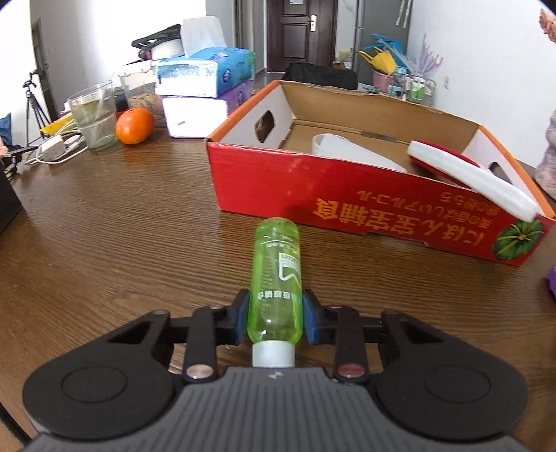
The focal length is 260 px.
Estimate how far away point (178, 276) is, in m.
0.183
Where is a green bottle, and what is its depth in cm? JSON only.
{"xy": [275, 322], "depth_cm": 12.2}
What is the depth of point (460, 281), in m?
0.177
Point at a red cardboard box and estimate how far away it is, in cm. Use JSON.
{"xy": [265, 170], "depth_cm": 18.6}
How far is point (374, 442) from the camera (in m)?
0.035
